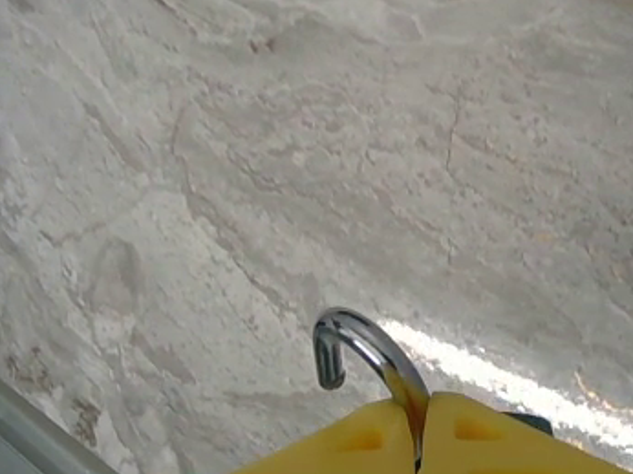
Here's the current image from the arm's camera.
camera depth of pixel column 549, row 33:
16.5 cm
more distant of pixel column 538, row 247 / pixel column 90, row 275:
pixel column 90, row 275
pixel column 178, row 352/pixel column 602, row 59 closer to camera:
pixel column 602, row 59
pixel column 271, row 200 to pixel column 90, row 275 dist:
10.4 cm
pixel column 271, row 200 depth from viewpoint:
23.0 cm
